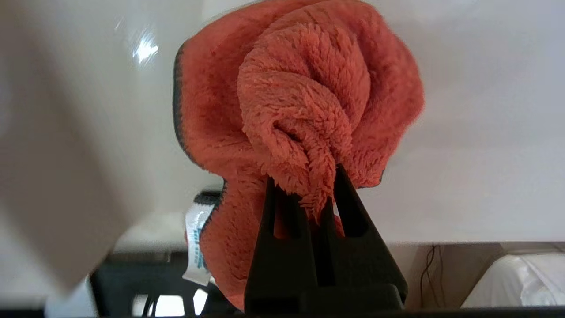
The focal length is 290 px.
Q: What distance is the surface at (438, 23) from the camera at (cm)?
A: It's roughly 17 cm from the lens.
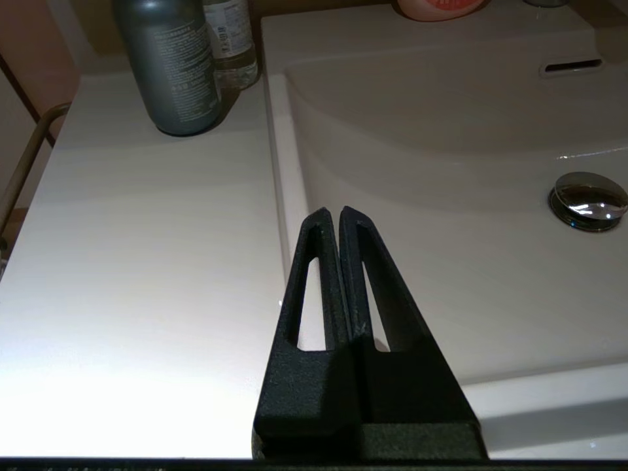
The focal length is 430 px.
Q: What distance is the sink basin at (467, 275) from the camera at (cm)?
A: It's roughly 38 cm from the lens.
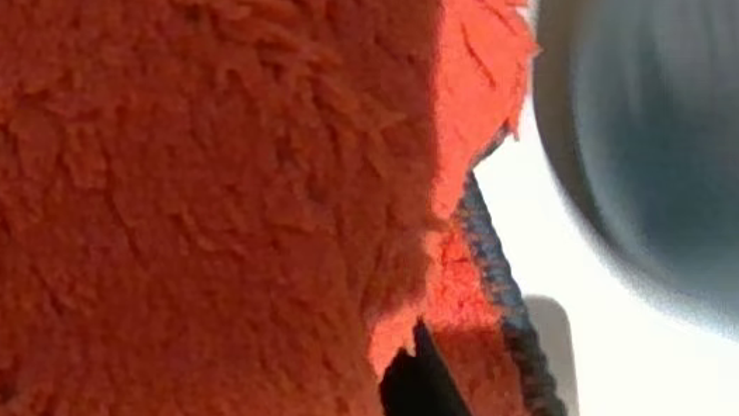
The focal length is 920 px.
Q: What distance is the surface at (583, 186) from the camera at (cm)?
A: It's roughly 18 cm from the lens.
